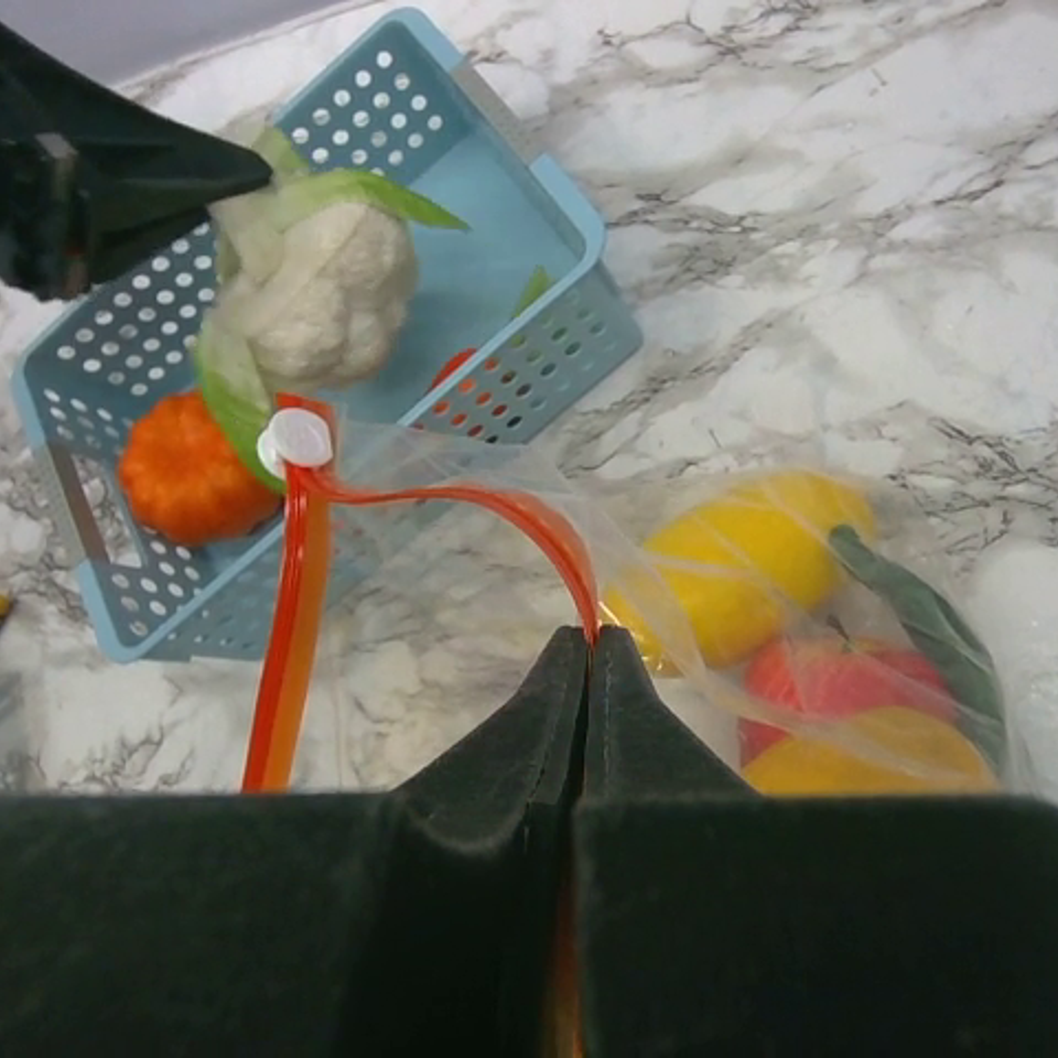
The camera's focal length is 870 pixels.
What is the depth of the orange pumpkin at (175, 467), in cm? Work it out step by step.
True size ~ 7.4 cm
Opposite edges: (138, 421), (231, 536)
Size in pixels = sqrt((231 - 138)**2 + (536 - 421)**2) = 148 px
Depth = focal length * true size / size in pixels = 870 * 7.4 / 148 = 43.5 cm
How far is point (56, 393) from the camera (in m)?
0.475
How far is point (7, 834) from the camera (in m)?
0.033
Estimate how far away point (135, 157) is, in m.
0.325
